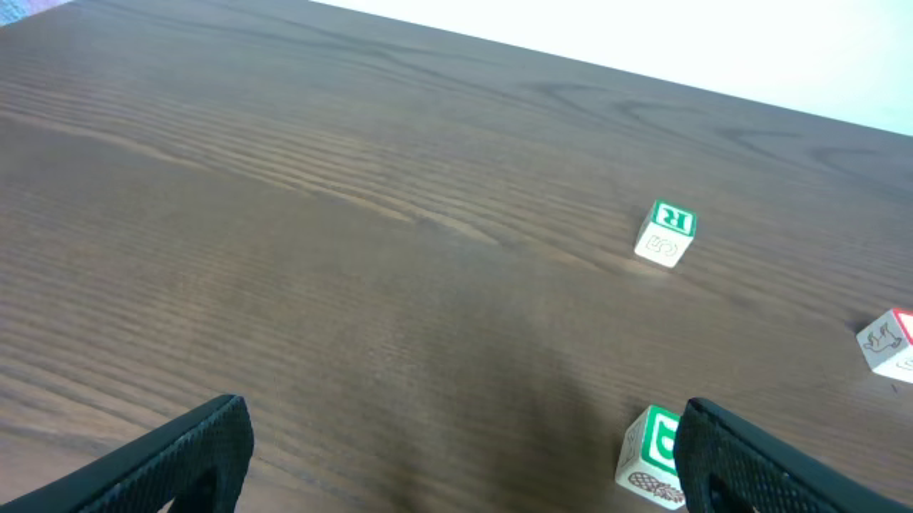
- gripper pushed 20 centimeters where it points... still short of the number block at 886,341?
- No.
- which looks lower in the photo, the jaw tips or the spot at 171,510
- In the photo, the spot at 171,510 appears lower than the jaw tips.
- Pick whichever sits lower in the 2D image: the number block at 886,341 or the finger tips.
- In the 2D image, the finger tips appear lower than the number block at 886,341.
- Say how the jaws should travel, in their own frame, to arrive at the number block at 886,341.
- Shift 26.1 centimeters right, 9.7 centimeters down and 15.9 centimeters forward.
